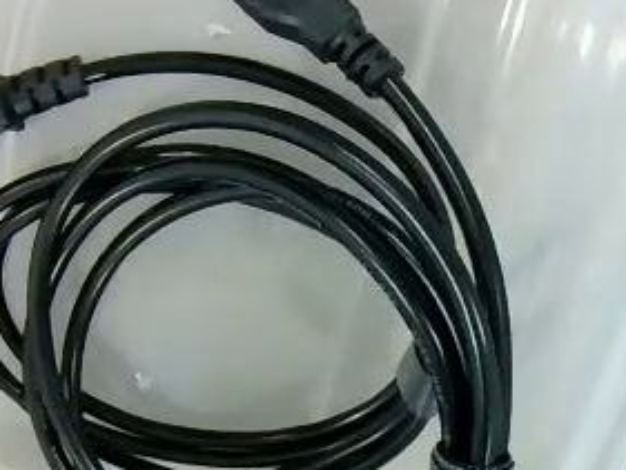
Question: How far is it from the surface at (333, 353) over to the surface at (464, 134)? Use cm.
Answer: I'd say 7.8 cm.

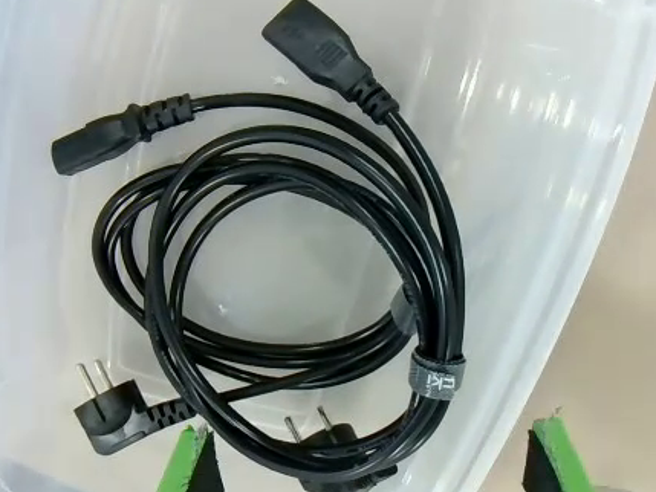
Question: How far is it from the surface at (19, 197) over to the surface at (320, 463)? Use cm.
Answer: I'd say 16.6 cm.

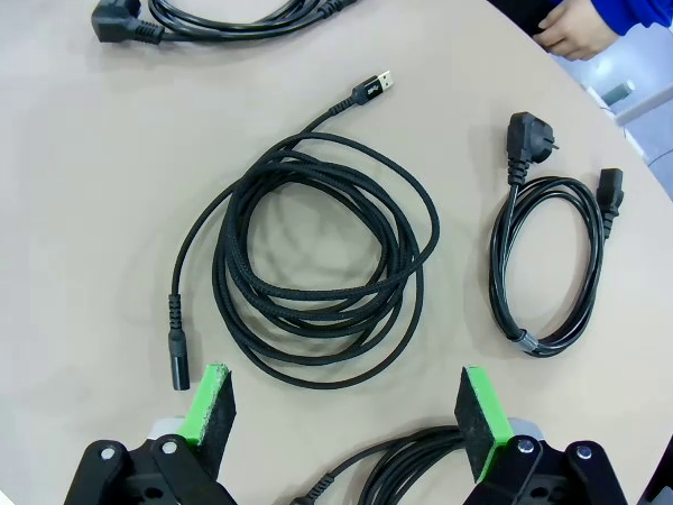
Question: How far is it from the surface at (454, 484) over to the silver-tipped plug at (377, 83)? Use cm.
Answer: I'd say 29.4 cm.

